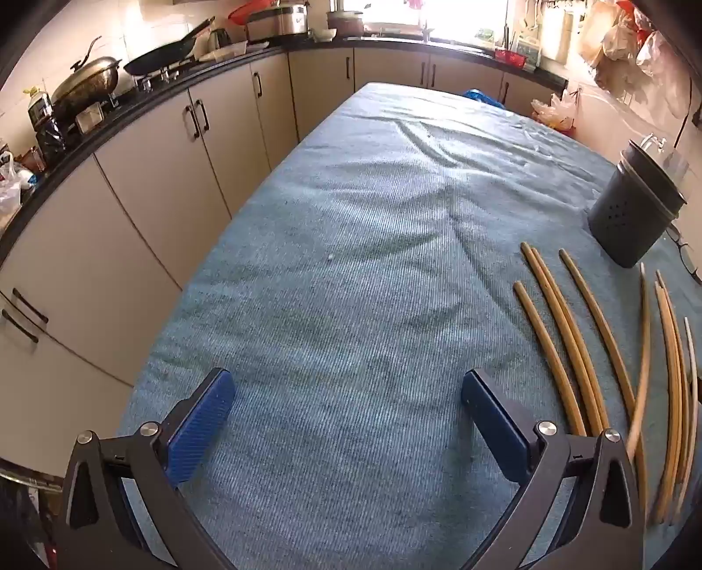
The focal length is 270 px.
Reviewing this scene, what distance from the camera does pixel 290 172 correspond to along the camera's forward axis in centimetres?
19.8

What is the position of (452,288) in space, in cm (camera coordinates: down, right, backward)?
(-0.2, 5.5, -13.6)

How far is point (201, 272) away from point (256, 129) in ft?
3.884

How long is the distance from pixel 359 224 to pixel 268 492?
0.491ft

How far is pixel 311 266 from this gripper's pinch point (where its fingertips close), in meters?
0.054

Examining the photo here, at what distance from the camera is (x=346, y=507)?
0.079 meters

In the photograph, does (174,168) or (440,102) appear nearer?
(440,102)

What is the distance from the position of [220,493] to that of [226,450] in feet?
0.068

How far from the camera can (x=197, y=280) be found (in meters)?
0.137

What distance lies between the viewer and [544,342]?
112 mm

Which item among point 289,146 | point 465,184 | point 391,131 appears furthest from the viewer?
point 289,146

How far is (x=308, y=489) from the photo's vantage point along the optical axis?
0.273 ft

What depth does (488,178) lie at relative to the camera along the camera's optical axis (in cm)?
20.2

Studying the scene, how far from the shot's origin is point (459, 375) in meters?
0.110

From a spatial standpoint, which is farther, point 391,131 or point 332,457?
point 391,131

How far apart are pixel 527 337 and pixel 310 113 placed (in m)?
1.586

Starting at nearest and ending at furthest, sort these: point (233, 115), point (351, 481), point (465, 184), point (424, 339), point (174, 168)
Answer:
point (351, 481)
point (424, 339)
point (465, 184)
point (174, 168)
point (233, 115)

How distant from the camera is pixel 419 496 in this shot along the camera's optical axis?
0.081 meters

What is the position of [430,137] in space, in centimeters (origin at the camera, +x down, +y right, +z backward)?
(-16.5, 8.7, -24.4)

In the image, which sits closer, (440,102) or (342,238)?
(342,238)

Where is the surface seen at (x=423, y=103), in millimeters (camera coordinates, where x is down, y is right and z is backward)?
(-286, 113, -324)

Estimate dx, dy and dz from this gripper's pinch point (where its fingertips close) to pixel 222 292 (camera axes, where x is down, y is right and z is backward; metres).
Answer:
(-0.035, -0.067, -0.003)

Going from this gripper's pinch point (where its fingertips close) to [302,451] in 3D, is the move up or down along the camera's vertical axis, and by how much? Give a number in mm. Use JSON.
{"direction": "down", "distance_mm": 28}

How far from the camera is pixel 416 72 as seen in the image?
94.9cm

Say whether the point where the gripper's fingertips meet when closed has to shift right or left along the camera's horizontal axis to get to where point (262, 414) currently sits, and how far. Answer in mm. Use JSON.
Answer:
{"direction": "left", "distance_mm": 36}

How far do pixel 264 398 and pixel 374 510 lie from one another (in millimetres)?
65

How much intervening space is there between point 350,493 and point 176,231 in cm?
92.3
